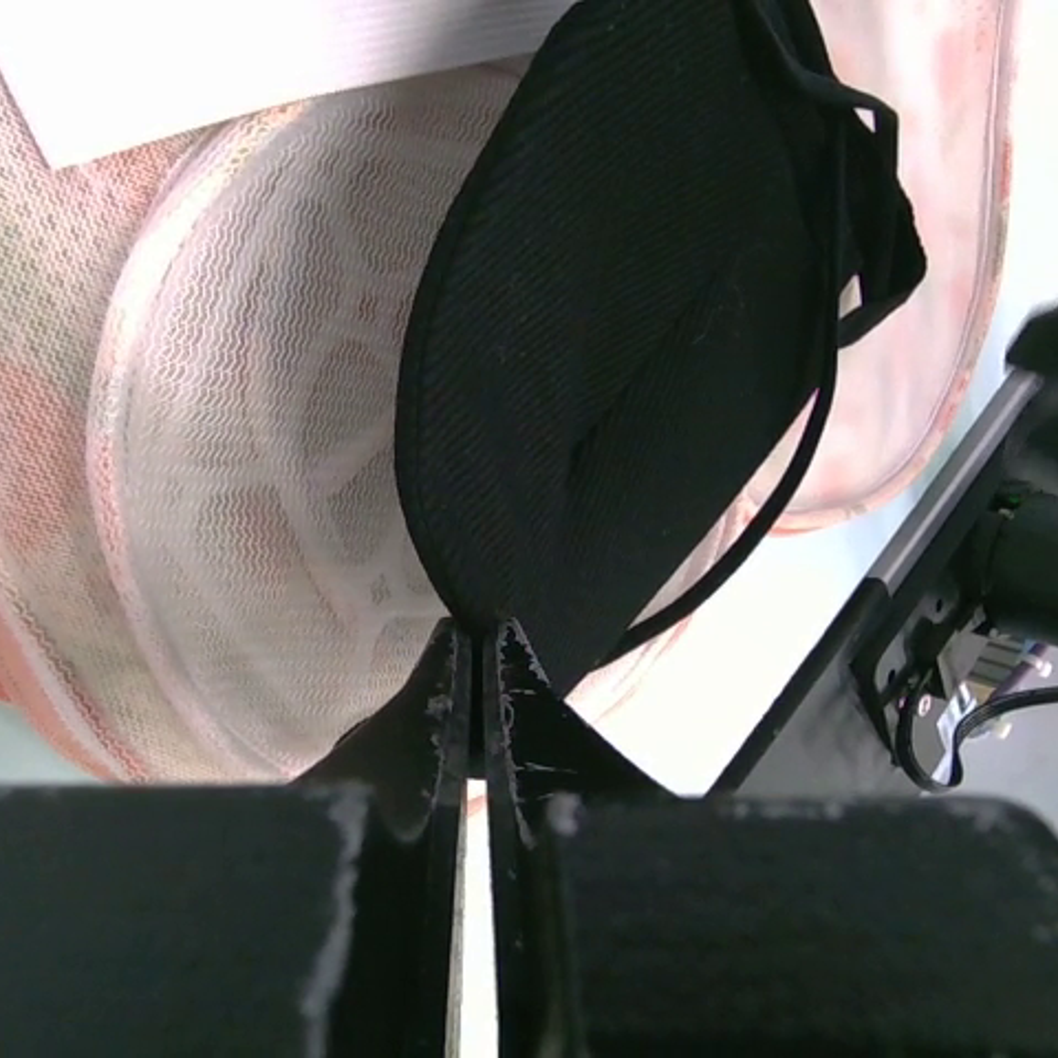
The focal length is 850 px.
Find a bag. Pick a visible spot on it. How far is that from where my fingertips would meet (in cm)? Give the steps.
Where the fingertips would meet: pixel (475, 634), depth ≈ 14.9 cm
Bag: pixel (195, 616), depth ≈ 14.6 cm
Ahead = object depth - fingertip depth = 14.6 - 14.9 = -0.3 cm
Right of the fingertips ≈ -4.8 cm
Down from the fingertips ≈ -0.3 cm
Straight-line distance = √(ahead² + right² + down²) = √((-0.3)² + (-4.8)² + (-0.3)²) = 4.8 cm
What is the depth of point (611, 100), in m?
0.165
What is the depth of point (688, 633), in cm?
26.0
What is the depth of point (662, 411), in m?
0.200
